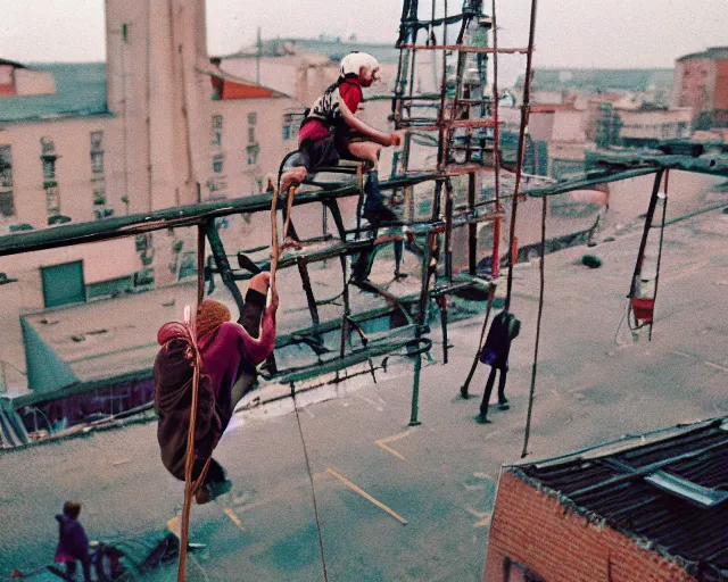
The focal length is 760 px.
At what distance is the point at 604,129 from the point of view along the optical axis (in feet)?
59.1

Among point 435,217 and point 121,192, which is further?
point 121,192

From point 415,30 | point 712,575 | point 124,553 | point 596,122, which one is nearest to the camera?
point 712,575

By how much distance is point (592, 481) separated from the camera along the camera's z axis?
3984 millimetres

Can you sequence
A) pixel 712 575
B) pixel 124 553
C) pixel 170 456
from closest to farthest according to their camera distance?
pixel 712 575
pixel 170 456
pixel 124 553

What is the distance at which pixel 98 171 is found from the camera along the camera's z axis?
12391 millimetres

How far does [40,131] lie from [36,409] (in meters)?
4.26

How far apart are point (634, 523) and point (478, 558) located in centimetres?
255

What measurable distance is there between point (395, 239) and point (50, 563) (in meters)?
3.66

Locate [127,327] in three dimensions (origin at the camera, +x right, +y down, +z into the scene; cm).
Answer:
(-396, 62, 1268)

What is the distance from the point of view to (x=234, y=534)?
19.7ft

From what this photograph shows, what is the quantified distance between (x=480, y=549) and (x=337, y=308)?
6098mm

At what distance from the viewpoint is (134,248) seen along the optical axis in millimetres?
13234

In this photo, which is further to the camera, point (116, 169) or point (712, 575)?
point (116, 169)

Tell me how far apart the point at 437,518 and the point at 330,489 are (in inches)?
39.0

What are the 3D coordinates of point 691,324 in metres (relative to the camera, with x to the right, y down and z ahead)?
(4.54, 0.47, 10.51)

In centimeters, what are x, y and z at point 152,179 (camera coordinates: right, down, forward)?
(-352, -187, 1262)

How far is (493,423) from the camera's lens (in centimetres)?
782

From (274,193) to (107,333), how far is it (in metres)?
8.40

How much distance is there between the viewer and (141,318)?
12.9 m

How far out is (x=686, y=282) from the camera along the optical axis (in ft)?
40.3

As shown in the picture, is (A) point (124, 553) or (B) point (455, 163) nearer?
(A) point (124, 553)

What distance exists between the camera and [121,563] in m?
5.61
